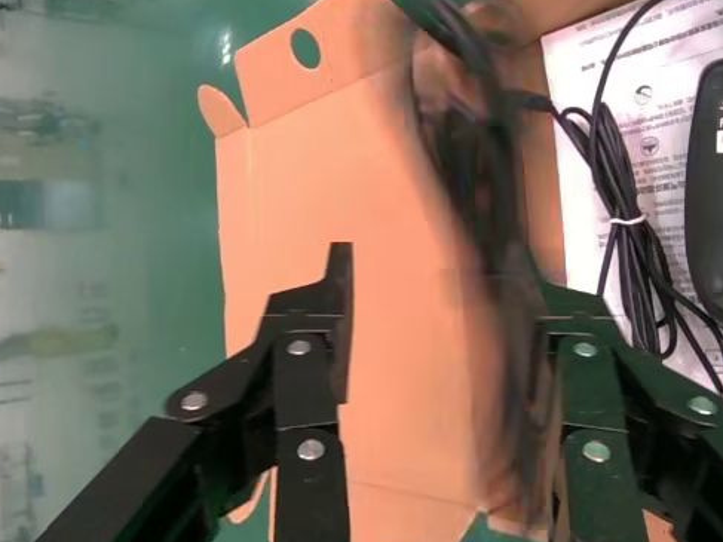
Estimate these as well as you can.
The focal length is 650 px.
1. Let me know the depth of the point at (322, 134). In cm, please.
about 39.0 centimeters
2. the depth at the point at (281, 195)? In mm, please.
about 427 millimeters
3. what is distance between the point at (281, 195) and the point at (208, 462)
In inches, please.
about 13.2 inches
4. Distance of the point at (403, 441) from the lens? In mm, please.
about 339 millimeters
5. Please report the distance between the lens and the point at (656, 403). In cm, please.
about 10.7 centimeters
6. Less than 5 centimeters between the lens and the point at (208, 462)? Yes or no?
no
